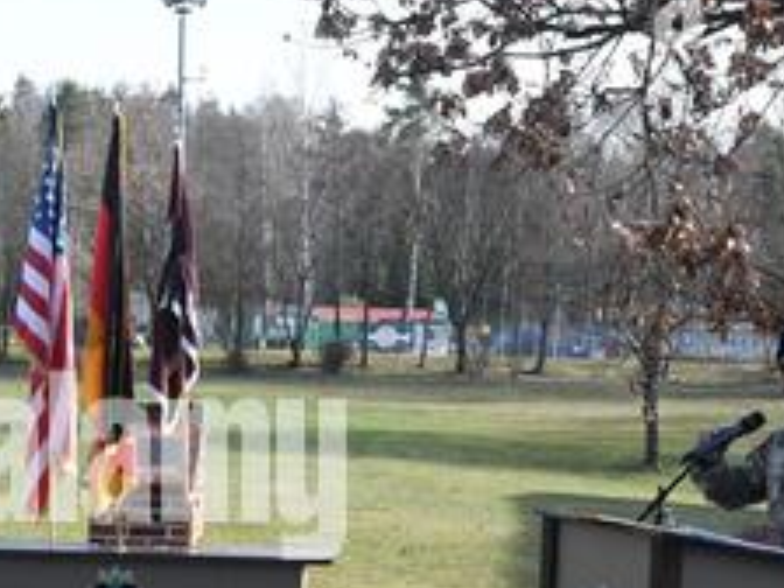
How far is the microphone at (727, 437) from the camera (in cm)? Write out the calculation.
Opposite edges: (689, 465), (759, 410)
Real span across the view ~ 30.0 cm
Span in the image = sqrt((759 - 689)**2 + (465 - 410)**2) = 89 px
Focal length ~ 1840 px
Depth = focal length * real span / span in the image = 1840 * 30.0 / 89 = 620.2 cm
